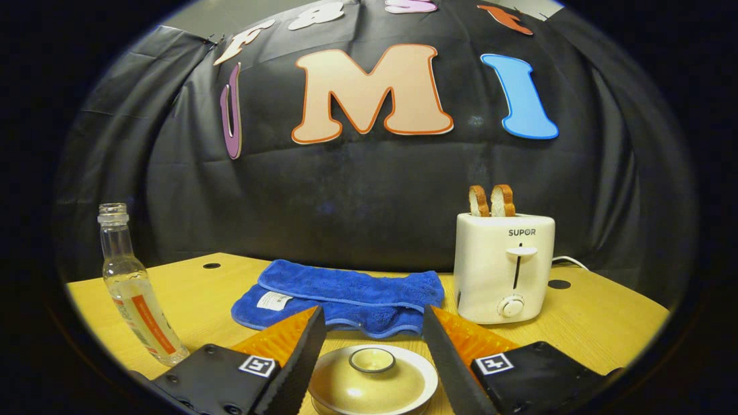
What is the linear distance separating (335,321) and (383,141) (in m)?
0.400

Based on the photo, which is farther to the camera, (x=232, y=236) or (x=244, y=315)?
(x=232, y=236)

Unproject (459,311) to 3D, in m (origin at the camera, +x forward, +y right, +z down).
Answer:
(0.259, 0.132, 0.173)

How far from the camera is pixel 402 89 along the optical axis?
0.424 metres

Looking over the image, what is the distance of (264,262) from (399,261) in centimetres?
40.2

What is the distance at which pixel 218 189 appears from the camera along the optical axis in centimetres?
57.6

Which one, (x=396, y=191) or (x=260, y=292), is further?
(x=396, y=191)

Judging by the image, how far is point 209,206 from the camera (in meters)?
0.597

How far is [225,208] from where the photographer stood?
0.578 metres

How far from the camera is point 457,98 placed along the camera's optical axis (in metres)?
0.406

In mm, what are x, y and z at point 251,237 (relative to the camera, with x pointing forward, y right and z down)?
(571, -355, 99)

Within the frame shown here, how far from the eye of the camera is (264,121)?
1.644 ft

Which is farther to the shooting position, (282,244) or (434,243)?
(282,244)

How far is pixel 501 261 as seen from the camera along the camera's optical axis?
215 millimetres

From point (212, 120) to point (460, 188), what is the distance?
33.23 inches

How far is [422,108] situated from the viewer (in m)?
0.423

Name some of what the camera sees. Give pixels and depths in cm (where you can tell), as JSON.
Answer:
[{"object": "wooden table", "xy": [214, 291], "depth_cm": 33.9}, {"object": "lidded teacup", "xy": [372, 389]}]

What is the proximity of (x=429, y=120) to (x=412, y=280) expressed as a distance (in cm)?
37.5
